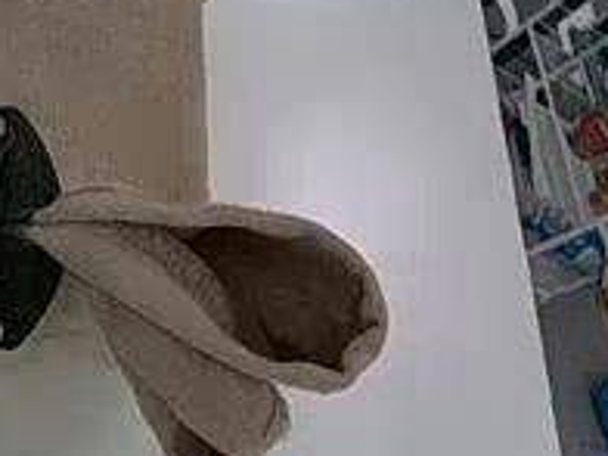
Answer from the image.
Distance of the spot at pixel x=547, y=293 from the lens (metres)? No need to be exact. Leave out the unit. 1.91
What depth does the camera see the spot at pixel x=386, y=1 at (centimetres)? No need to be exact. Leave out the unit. 63
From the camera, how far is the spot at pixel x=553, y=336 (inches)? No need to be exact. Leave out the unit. 82
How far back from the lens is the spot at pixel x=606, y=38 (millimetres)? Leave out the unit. 2078
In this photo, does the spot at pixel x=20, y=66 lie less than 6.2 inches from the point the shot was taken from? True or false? false
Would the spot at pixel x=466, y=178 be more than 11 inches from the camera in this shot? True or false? true
